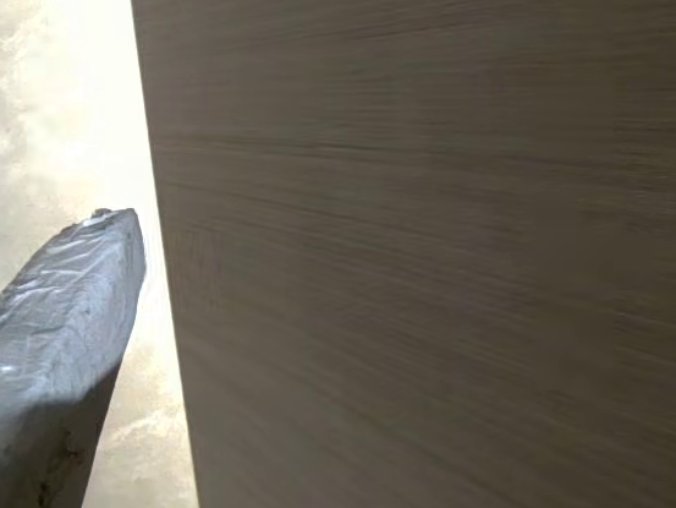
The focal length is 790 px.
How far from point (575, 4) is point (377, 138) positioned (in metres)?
0.061

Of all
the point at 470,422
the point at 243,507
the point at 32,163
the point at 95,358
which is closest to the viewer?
the point at 95,358

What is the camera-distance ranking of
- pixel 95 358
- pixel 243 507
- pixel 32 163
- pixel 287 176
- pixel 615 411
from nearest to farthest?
1. pixel 95 358
2. pixel 615 411
3. pixel 287 176
4. pixel 243 507
5. pixel 32 163

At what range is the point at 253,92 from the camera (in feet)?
0.740

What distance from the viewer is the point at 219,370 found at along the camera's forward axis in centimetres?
28.4

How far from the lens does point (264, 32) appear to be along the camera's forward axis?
0.708 ft

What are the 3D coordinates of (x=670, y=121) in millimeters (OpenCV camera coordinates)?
(51, -20, 119)

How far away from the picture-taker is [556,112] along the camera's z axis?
136 mm

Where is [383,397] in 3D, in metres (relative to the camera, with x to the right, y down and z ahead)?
(0.011, 0.036, 0.198)

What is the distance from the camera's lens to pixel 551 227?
0.142m

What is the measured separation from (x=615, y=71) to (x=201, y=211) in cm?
17.2

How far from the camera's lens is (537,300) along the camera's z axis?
0.148m

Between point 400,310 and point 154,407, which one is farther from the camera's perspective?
point 154,407

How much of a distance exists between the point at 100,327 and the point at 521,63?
0.278ft

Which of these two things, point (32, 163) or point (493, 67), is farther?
point (32, 163)

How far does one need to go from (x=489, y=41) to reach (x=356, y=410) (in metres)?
0.106

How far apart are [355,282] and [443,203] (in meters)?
0.042

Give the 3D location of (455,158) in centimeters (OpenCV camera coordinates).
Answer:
(2.4, -1.9, 16.0)

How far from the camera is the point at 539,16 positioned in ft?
0.447

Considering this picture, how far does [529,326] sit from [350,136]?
6.7 centimetres

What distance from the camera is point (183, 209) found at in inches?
11.18

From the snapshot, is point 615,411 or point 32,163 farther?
point 32,163

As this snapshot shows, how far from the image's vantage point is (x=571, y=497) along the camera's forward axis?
14.9cm
